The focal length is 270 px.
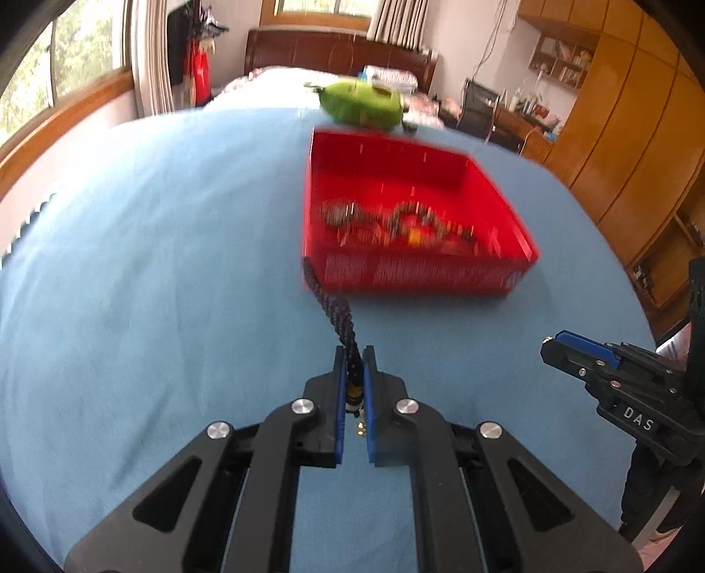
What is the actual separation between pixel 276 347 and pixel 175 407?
99 mm

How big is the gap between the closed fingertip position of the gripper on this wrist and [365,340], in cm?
9.9

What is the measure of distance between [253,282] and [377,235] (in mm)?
146

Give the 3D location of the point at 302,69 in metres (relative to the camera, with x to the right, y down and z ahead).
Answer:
(-0.465, -1.977, 1.805)

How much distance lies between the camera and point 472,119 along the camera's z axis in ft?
6.005

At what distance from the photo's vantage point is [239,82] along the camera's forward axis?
1558 millimetres

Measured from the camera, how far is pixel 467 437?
0.219ft

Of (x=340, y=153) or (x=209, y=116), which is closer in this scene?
(x=340, y=153)

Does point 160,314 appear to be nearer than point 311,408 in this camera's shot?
No

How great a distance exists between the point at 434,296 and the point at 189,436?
256 millimetres

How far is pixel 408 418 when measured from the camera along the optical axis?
0.231ft

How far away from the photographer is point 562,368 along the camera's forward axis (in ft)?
0.434

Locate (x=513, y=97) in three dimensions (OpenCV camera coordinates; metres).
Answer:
(1.572, -1.903, 1.820)

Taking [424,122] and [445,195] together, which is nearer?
[445,195]

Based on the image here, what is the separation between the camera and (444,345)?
0.239 m

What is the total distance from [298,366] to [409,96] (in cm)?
235.2

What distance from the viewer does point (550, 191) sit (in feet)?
1.830

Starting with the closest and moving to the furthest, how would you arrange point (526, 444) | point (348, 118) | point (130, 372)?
point (130, 372)
point (526, 444)
point (348, 118)

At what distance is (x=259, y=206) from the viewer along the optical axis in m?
0.303

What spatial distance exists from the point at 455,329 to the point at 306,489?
19.4 centimetres

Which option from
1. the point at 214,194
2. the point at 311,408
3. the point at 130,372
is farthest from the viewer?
the point at 214,194

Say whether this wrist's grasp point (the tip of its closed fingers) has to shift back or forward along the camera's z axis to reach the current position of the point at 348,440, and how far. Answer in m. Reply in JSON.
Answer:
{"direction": "forward", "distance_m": 0.047}

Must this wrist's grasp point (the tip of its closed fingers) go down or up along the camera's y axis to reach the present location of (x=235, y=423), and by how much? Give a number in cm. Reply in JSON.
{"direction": "down", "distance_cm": 6.3}

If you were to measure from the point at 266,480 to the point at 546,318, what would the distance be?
0.355 meters

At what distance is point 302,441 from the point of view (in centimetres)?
6.6

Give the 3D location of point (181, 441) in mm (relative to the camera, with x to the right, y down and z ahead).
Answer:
(-129, 113, 148)

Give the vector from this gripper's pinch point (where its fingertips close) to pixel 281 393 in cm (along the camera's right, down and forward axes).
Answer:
(-5.5, 4.3, 5.8)
